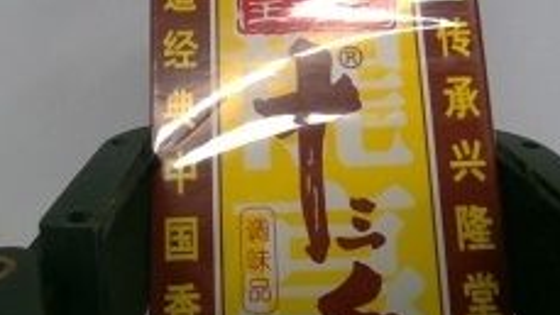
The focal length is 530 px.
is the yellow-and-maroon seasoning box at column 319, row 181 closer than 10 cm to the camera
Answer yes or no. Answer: yes
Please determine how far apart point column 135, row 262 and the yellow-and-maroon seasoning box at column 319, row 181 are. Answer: about 2.9 cm
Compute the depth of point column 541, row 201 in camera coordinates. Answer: about 7.4 cm
